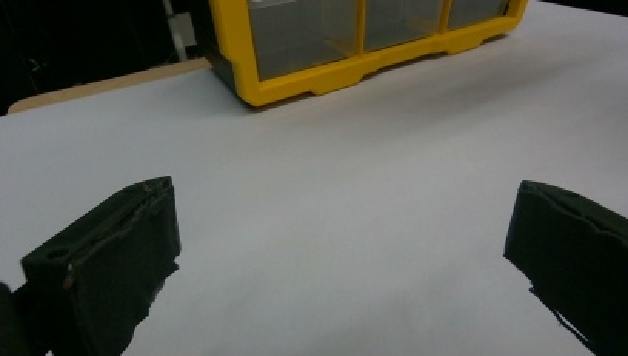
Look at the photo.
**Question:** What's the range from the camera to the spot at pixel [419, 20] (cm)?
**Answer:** 37.5 cm.

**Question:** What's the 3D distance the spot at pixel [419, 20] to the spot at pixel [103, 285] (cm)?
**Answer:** 40.2 cm.

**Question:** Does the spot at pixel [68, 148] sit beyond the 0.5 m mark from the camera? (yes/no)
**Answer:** No.

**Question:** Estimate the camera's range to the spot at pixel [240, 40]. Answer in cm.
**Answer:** 27.2 cm.

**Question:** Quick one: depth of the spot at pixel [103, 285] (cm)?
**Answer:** 6.1 cm.

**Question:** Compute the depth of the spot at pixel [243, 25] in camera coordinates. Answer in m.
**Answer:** 0.266 m.

